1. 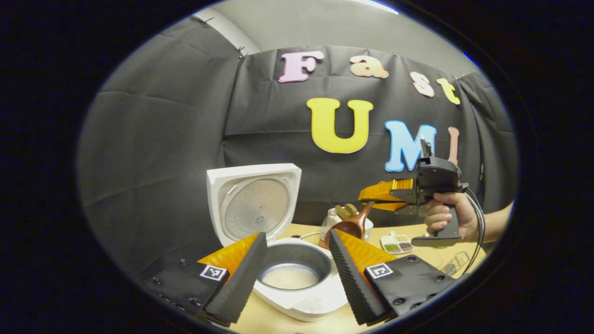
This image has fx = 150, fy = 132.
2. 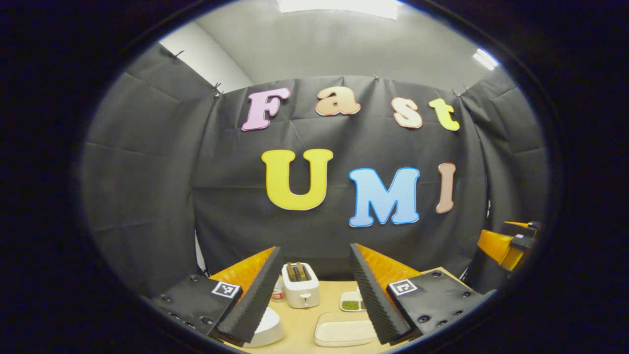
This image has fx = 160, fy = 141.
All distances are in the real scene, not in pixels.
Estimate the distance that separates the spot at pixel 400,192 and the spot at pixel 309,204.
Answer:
43.1cm.
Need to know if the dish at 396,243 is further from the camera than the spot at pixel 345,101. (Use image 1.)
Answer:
No.
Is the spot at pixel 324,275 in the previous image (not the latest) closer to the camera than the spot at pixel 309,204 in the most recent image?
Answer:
Yes.
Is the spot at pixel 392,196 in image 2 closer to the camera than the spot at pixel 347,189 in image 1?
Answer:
Yes.
